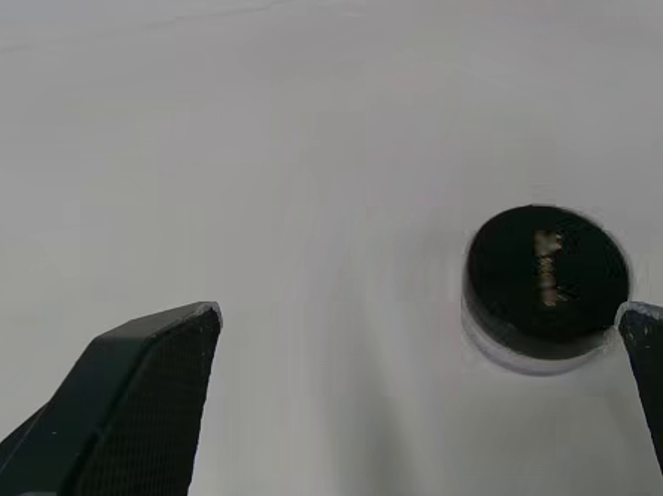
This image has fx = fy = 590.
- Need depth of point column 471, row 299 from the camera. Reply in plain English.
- The camera is separated from point column 471, row 299 by 18.8 centimetres.
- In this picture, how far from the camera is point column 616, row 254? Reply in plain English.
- From the look of it, point column 616, row 254 is 18.4 centimetres from the camera.
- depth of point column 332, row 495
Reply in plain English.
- The z-distance from the camera to point column 332, row 495 is 17.8 centimetres.
